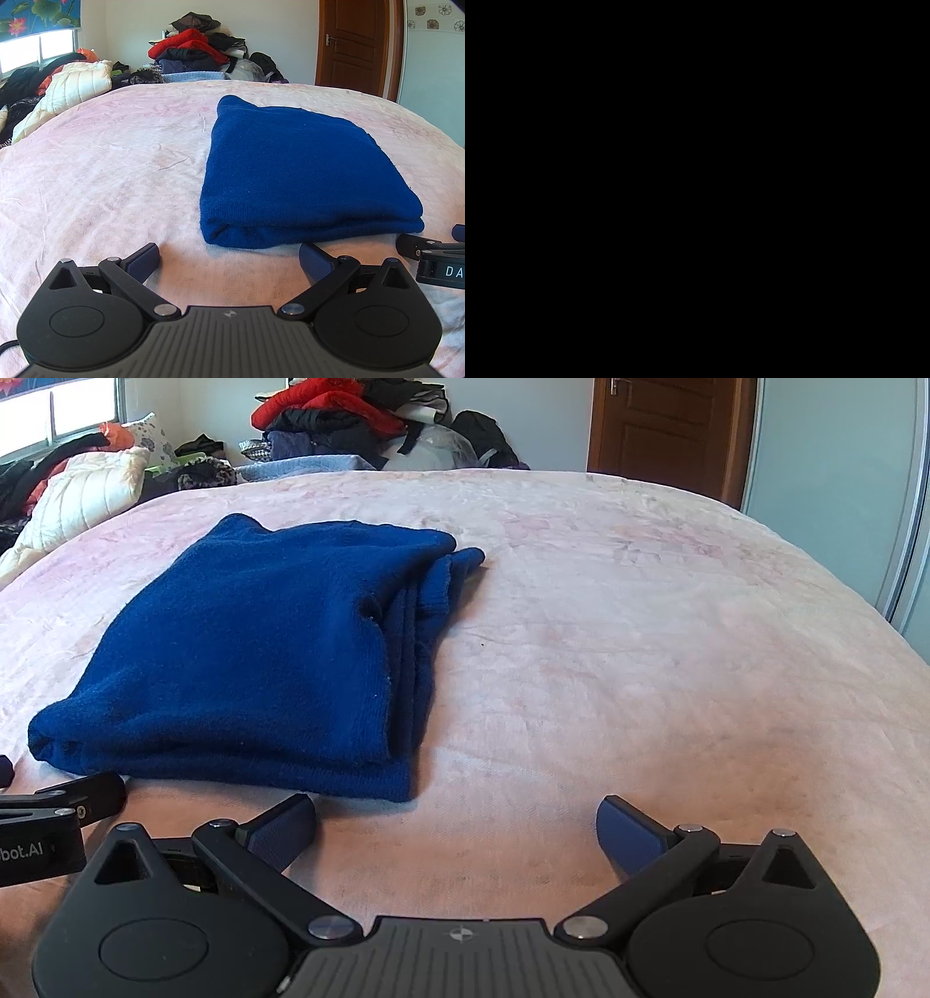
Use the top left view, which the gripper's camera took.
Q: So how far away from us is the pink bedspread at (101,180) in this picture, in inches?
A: 8.7 in.
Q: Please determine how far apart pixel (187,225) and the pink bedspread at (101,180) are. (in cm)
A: 12.7 cm.
